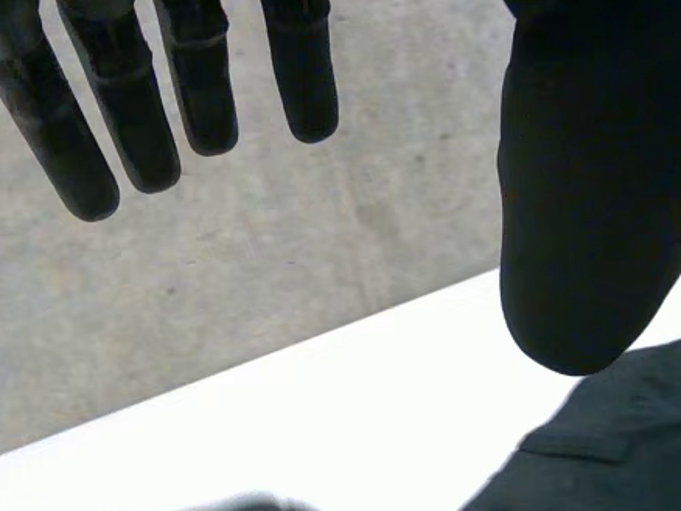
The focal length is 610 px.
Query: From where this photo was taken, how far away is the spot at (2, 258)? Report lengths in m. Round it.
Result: 0.56 meters.
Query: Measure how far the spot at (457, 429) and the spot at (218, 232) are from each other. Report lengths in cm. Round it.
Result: 33 centimeters.
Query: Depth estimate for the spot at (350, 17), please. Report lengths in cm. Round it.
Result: 66 centimeters.
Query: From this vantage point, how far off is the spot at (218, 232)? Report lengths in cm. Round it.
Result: 63 centimeters.
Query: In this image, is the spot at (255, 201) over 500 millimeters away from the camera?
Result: Yes.
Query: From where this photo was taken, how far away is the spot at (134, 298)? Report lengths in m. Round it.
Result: 0.61 meters.
